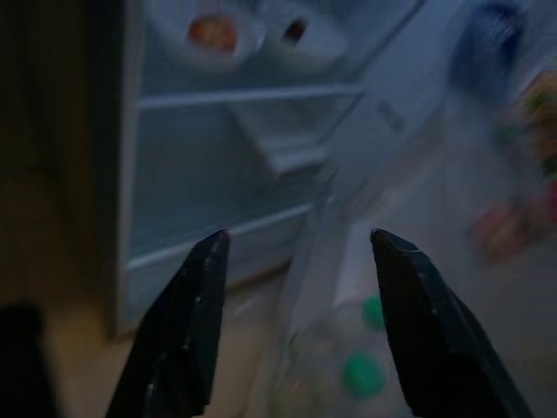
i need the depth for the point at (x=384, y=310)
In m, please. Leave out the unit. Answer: 0.104
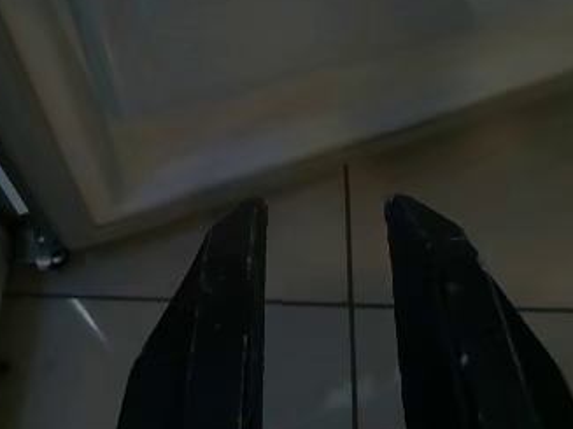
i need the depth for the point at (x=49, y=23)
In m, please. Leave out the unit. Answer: 0.302
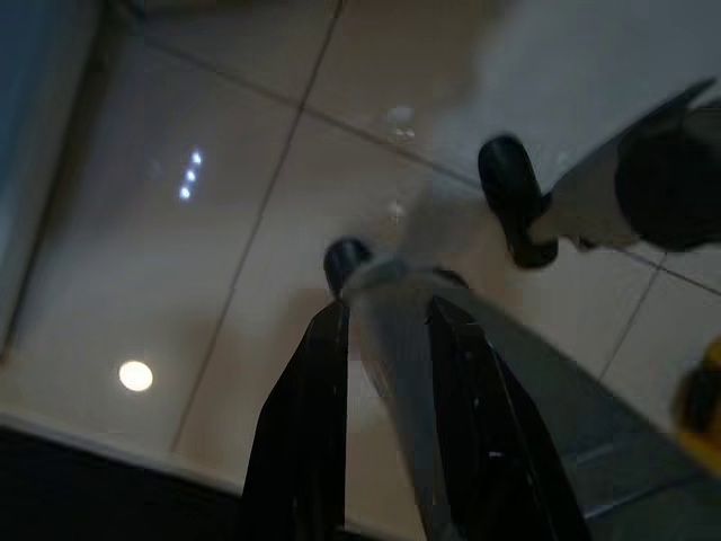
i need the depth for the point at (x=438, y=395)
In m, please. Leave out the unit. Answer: 0.098
